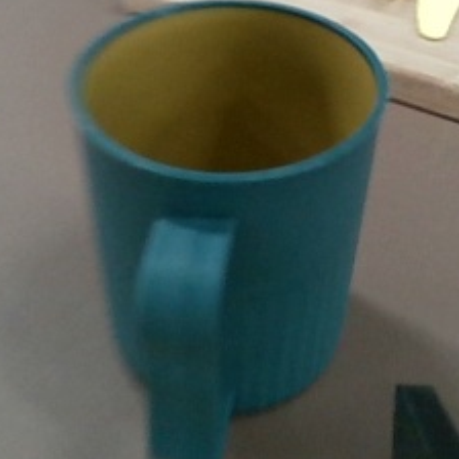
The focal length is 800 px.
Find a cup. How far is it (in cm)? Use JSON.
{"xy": [232, 203], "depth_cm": 18.1}
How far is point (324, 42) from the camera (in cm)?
22.9
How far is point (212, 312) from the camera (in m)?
0.17
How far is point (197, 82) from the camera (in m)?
0.25
